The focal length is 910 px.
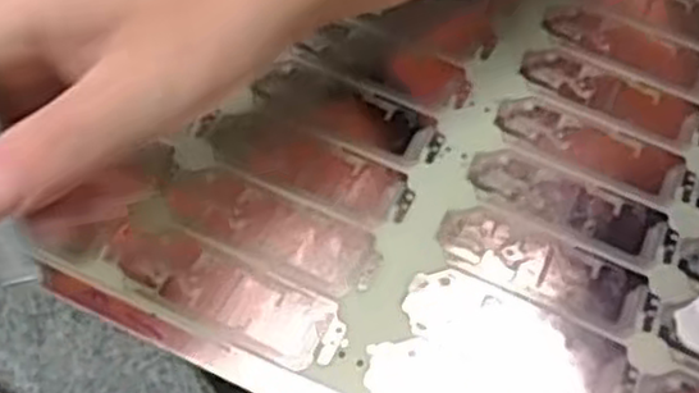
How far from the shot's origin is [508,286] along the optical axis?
0.319 meters

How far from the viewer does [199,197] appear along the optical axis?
1.074ft

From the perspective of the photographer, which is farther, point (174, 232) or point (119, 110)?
point (174, 232)

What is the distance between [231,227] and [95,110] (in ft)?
0.335

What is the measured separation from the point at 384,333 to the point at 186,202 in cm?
8.5

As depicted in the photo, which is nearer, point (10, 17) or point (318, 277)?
point (10, 17)

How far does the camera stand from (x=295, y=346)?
302mm

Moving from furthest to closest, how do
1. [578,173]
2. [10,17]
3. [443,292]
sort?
[578,173]
[443,292]
[10,17]

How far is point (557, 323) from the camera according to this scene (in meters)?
0.312

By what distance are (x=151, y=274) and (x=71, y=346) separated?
0.255 ft

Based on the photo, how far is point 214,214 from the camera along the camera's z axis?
1.069ft

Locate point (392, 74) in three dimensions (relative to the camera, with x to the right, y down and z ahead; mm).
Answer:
(17, -49, 365)

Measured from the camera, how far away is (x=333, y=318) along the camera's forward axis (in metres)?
0.308

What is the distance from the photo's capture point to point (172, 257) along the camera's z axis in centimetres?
31.7

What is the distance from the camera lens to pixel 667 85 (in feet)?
1.233

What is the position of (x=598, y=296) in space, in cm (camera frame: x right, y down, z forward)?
(8.7, 3.5, 31.8)

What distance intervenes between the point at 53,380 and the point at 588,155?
0.228 m

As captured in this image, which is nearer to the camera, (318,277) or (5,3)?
(5,3)

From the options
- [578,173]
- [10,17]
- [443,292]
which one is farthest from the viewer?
[578,173]

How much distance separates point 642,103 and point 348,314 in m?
0.155

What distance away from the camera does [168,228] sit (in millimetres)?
322

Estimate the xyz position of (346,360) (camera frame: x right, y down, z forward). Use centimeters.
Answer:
(-0.1, 5.3, 29.9)
